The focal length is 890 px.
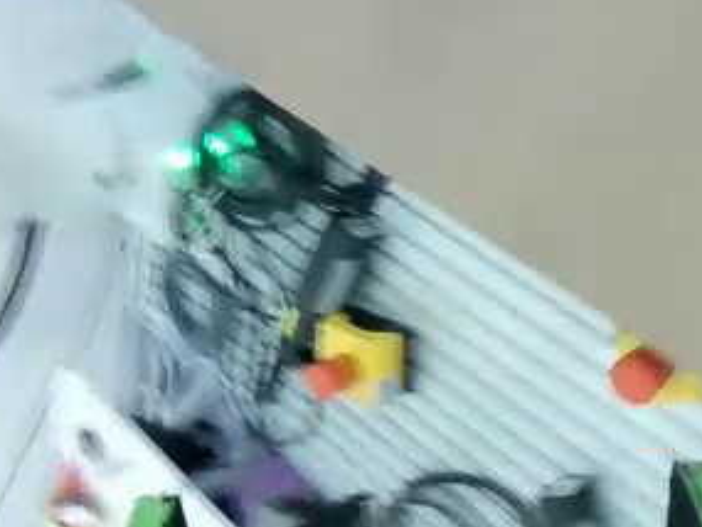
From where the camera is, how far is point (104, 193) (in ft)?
2.967

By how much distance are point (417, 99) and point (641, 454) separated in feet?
1.201

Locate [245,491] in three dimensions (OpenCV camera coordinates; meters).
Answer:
(-0.137, 0.287, 1.094)

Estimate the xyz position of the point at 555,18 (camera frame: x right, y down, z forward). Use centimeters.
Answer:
(12.3, -14.9, 51.5)

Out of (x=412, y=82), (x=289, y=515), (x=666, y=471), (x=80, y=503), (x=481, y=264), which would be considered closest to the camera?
(x=412, y=82)

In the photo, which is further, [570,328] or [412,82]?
[570,328]

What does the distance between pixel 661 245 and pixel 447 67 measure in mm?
187

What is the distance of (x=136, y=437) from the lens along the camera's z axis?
1.148 m

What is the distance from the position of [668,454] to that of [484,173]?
0.307m

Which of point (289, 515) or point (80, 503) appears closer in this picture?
point (289, 515)

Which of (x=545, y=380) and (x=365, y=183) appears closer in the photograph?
(x=545, y=380)

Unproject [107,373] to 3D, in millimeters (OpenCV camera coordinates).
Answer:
(-395, 178, 1394)

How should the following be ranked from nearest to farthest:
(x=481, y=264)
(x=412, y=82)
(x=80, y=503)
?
1. (x=412, y=82)
2. (x=481, y=264)
3. (x=80, y=503)

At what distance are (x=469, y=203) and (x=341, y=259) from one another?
0.886 ft

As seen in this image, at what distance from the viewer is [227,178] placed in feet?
3.013

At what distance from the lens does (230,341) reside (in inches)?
42.75

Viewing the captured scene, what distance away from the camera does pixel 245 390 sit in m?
1.092

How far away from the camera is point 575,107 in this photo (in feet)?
1.721

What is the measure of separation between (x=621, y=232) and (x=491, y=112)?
0.118 metres

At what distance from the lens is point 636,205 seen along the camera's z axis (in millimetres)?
516

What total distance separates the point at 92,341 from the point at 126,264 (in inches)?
8.15

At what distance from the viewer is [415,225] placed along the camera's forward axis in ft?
2.738

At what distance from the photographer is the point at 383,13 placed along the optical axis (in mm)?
607
